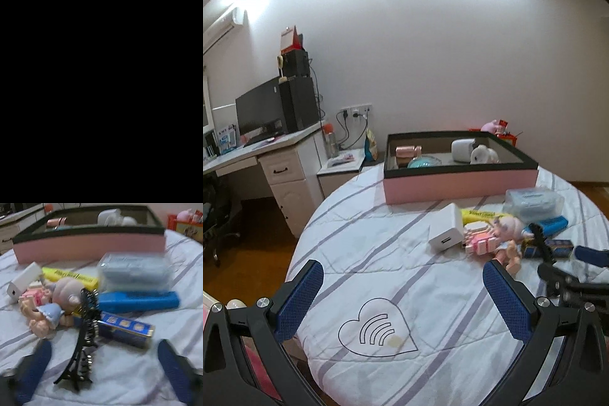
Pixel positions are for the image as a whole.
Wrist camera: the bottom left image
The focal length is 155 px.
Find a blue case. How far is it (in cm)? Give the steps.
Position in the image: (139, 300)
Edges: (138, 291), (139, 312)
Size in the image = √((139 − 138)² + (312 − 291)²) = 21 px
True size ≈ 2.3 cm
Distance from the camera = focal length × true size / size in the image = 155 × 2.3 / 21 = 17.0 cm
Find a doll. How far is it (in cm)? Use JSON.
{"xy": [54, 304], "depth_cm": 15.5}
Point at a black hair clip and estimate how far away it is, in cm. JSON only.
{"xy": [84, 339], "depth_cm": 12.3}
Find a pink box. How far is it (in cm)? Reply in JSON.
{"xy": [91, 245], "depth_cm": 23.9}
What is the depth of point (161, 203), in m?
1.081
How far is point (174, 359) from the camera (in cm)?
8.2
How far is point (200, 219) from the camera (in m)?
1.019
